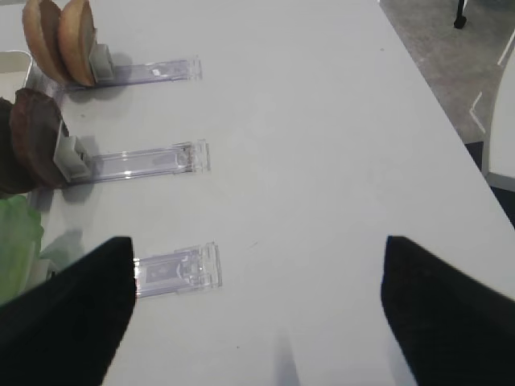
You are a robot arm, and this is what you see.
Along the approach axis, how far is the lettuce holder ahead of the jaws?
18.5 centimeters
